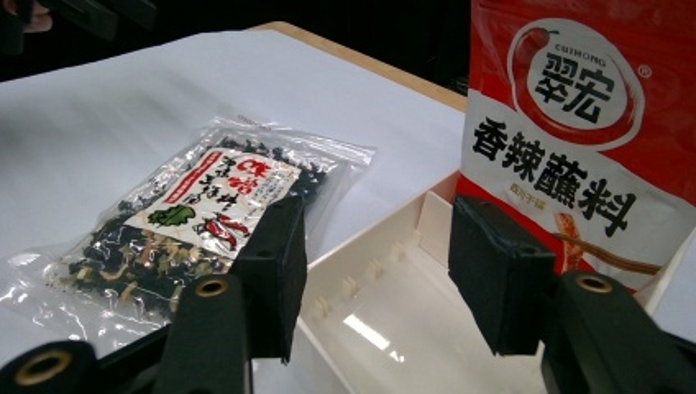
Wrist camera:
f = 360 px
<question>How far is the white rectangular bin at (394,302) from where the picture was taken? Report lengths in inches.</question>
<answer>10.1 inches</answer>
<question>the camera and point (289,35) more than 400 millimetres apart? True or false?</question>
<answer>true</answer>
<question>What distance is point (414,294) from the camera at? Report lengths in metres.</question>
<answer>0.262 metres</answer>
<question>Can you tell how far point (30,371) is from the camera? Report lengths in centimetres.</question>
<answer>5.1 centimetres</answer>
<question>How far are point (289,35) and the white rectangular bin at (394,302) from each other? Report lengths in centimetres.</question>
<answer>58.4 centimetres</answer>
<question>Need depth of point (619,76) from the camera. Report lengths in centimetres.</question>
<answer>15.6 centimetres</answer>
